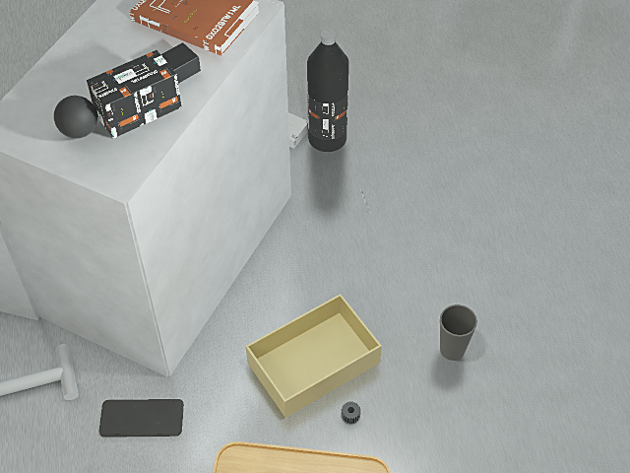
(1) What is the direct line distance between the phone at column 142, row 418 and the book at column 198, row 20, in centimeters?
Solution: About 73cm
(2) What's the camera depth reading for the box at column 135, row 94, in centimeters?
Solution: About 156cm
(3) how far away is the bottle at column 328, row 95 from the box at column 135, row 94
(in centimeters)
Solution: About 66cm
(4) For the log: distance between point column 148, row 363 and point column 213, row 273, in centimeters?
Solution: About 21cm
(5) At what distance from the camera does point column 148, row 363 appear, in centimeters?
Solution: About 194cm
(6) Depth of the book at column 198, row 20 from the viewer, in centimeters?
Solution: About 173cm
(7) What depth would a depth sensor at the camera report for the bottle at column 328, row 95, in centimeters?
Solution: About 214cm
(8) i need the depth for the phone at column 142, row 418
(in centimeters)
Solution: About 189cm
